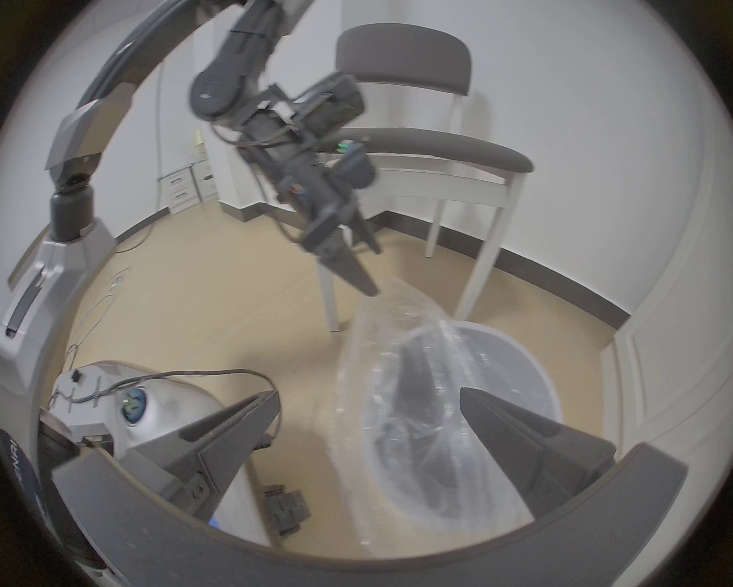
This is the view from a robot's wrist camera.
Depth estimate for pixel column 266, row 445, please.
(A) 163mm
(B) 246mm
(B)

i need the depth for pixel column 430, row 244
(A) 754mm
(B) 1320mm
(A)

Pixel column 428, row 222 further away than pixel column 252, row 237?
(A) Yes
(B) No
(B)

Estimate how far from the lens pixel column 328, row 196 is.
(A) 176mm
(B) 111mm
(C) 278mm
(A)

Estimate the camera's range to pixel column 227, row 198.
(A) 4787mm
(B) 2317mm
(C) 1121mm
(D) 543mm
(C)

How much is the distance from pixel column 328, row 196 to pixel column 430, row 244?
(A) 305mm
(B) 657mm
(B)

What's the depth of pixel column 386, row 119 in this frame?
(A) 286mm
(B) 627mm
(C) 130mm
(B)

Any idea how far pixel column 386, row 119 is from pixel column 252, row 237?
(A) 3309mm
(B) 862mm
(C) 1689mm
(B)

